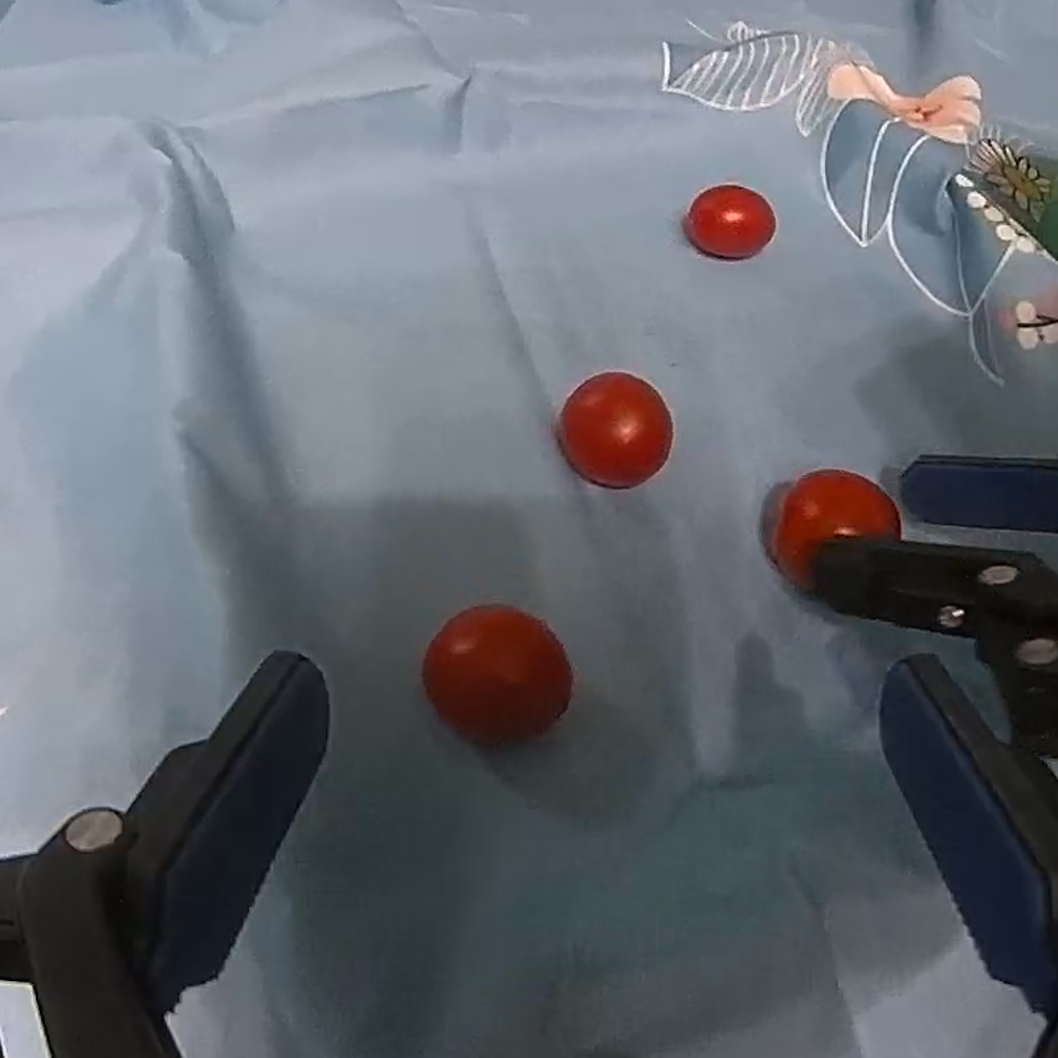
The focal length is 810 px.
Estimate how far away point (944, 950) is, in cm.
13.3
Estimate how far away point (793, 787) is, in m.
0.164
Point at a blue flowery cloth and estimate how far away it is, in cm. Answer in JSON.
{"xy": [217, 178], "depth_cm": 23.8}
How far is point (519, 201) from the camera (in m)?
0.271
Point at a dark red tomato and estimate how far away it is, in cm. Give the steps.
Pixel: (497, 679)
Edge pixels: (446, 623), (550, 727)
Size in the image = √((550 − 446)² + (727 − 623)²) = 147 px
True size ≈ 2.9 cm
Depth = focal length × true size ÷ size in the image = 810 × 2.9 ÷ 147 = 16.0 cm
